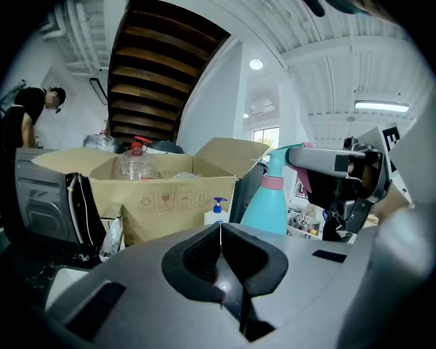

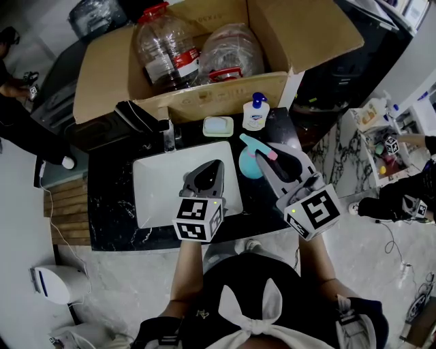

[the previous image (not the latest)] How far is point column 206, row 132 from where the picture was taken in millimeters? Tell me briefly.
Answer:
About 1056 mm from the camera.
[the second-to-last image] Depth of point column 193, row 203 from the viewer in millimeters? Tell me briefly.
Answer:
About 343 mm from the camera.
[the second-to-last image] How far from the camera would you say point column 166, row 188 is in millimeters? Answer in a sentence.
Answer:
It's about 282 mm away.
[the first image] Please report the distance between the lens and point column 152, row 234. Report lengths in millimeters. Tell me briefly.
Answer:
291 mm, roughly.
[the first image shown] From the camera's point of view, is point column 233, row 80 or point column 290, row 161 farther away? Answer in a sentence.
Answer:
Point column 233, row 80 is farther.
